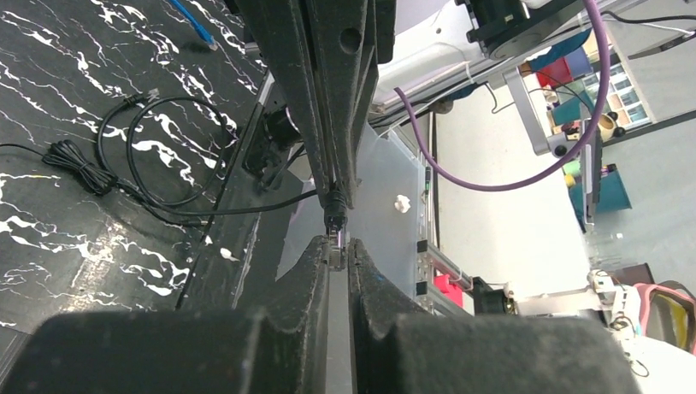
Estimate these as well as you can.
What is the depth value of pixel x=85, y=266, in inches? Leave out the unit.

13.6

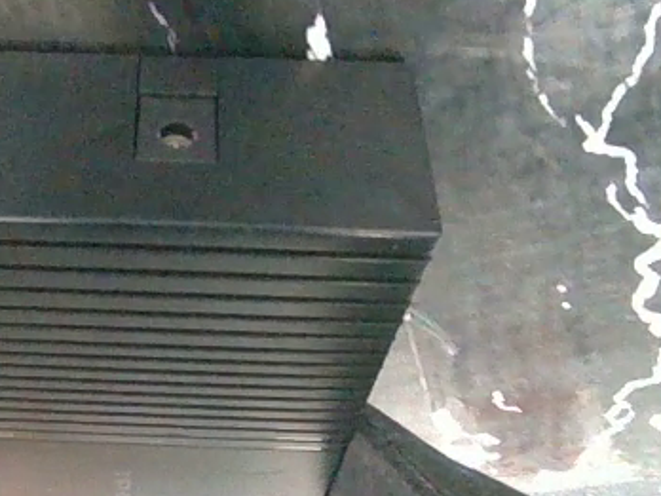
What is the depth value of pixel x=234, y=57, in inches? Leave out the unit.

3.9

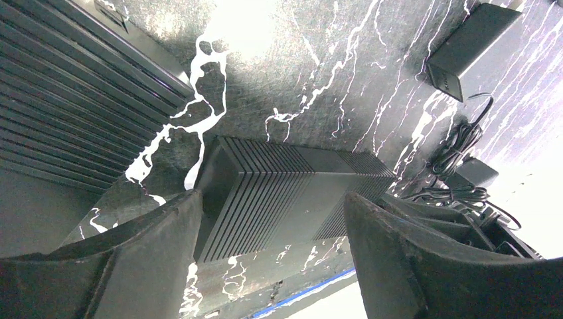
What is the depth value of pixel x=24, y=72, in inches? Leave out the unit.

2.7

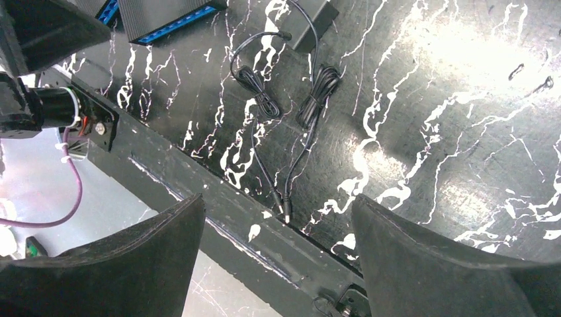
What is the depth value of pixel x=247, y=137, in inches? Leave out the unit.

13.4

